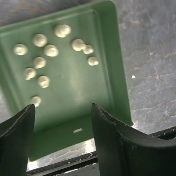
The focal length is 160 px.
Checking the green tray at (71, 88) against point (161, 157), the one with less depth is point (161, 157).
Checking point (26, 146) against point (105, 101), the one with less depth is point (26, 146).
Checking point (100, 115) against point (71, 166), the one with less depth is point (100, 115).
